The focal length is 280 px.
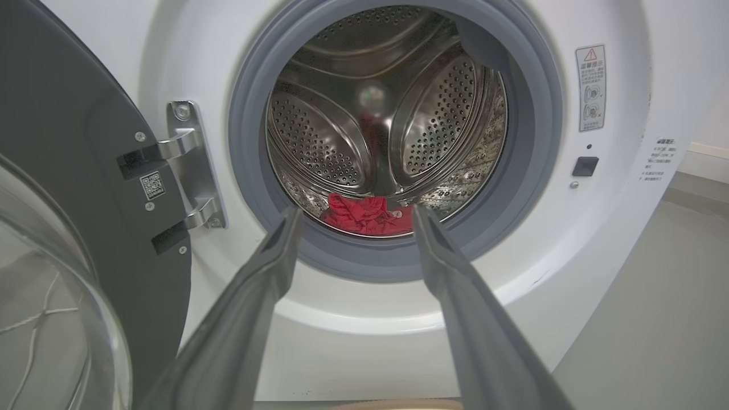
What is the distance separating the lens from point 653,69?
0.23 m

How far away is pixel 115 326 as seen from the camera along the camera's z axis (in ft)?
0.48

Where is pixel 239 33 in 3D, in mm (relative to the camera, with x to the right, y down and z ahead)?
(-104, -140, 236)

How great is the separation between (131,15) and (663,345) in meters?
1.08

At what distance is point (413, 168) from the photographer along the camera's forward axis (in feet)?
2.37

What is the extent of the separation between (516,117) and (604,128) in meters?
0.09

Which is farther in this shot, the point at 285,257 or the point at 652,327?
the point at 652,327

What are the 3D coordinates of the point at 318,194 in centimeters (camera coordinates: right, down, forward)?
(-7.2, -0.6, 46.4)

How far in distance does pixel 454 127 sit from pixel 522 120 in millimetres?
367

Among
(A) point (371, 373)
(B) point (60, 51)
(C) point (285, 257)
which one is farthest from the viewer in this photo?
(A) point (371, 373)

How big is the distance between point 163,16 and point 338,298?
1.179 feet

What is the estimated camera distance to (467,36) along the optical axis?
0.929ft

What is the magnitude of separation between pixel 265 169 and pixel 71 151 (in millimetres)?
165

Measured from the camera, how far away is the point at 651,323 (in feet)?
2.16

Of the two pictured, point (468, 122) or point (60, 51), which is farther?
point (468, 122)

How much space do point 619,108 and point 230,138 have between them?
0.39m

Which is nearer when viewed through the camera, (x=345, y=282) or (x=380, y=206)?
(x=345, y=282)

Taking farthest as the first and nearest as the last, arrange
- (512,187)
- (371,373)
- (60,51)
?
(371,373) → (512,187) → (60,51)

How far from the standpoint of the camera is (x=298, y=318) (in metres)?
0.39

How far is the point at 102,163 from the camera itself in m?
0.20

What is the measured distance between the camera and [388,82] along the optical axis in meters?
0.61

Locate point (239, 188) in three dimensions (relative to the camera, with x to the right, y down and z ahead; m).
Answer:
(-0.135, -0.010, 0.310)

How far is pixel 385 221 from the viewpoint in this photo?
1.626 ft
